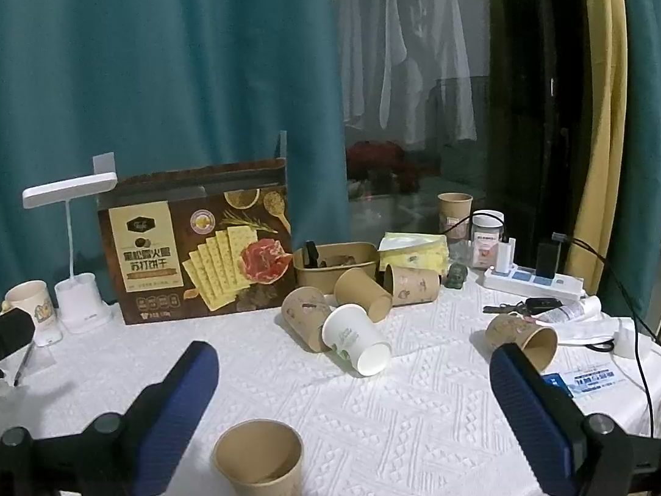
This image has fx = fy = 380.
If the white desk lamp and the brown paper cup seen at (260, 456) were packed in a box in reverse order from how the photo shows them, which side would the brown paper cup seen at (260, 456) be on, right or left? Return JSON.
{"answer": "left"}

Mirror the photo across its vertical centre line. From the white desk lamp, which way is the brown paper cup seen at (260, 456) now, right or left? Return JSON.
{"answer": "left"}

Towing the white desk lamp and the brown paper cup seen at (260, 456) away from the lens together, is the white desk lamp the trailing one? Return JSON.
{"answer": "no"}

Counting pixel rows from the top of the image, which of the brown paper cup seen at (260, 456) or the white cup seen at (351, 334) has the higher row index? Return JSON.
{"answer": "the brown paper cup"}

